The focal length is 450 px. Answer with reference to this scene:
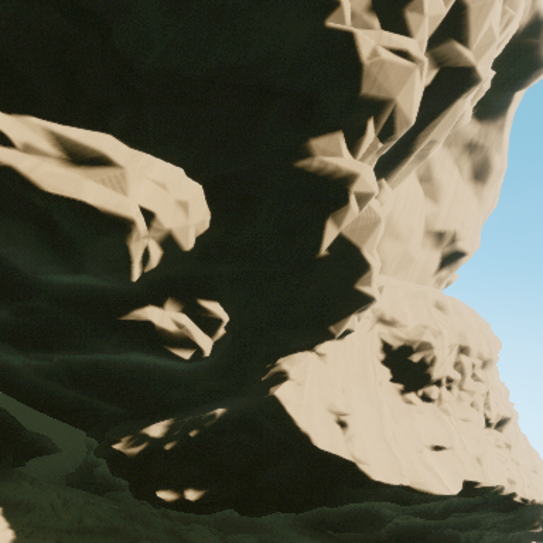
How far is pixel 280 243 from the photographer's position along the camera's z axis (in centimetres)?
1547

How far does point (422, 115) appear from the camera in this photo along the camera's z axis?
1838 centimetres

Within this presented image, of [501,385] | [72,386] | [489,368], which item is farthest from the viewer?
[501,385]

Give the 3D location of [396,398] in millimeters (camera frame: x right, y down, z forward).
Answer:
(5061, 5126, 17675)

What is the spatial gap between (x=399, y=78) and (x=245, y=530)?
62.9 feet

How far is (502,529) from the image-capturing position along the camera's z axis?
23.9 m

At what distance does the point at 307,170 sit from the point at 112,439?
1101 centimetres

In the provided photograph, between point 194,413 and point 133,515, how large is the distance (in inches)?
212

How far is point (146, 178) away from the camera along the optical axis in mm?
11217

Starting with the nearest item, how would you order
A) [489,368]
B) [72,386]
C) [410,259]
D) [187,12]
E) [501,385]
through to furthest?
[187,12] < [72,386] < [489,368] < [501,385] < [410,259]

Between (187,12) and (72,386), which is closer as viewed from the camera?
(187,12)

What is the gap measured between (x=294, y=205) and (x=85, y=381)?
32.4 ft

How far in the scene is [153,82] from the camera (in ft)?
47.3

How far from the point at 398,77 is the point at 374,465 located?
1192cm

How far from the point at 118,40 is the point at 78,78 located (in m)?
2.62

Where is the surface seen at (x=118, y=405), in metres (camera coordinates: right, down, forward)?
(-5.80, 5.14, 17.25)

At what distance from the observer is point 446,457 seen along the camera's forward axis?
14621 millimetres

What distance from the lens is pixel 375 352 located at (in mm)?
19132

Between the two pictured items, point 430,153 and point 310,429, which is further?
point 430,153

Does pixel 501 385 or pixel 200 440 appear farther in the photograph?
pixel 501 385

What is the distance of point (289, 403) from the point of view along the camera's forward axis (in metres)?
13.8

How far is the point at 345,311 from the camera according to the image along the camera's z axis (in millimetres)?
17234

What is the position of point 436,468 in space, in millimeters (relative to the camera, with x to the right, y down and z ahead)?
(5105, 6114, 13379)
